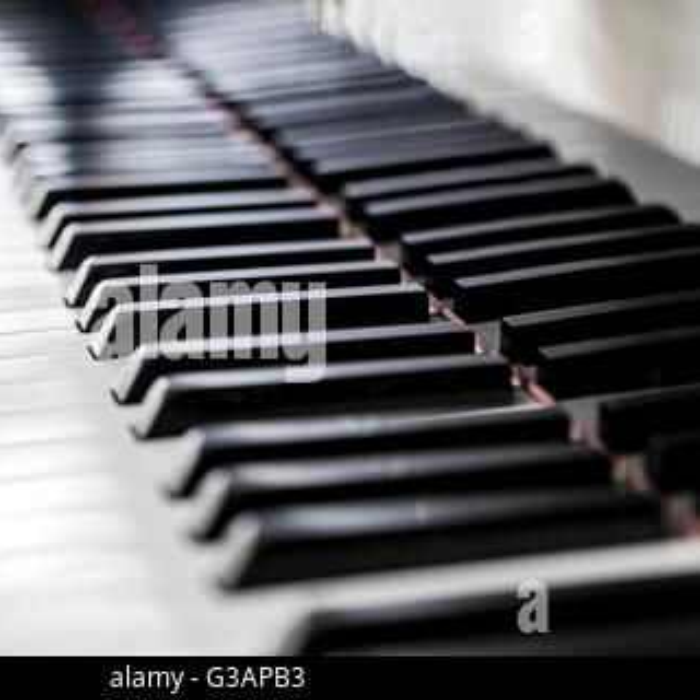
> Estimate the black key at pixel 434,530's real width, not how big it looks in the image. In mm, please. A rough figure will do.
13 mm
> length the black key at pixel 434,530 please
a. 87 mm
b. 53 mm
a
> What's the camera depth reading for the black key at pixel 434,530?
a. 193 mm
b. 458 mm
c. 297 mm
b
